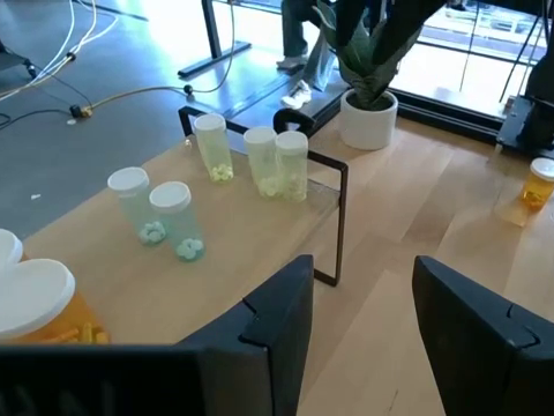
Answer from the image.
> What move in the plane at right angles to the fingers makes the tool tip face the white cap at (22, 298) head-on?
Needs 17.1 centimeters left and 5.3 centimeters down to point at the white cap at (22, 298).
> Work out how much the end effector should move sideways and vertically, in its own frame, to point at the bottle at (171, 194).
The alignment correction needed for the bottle at (171, 194) in the end effector's frame is 12.2 centimeters left and 2.3 centimeters down.
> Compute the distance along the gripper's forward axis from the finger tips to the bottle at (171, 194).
Still 15.3 centimeters.
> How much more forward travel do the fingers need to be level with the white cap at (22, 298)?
Approximately 6.9 centimeters.
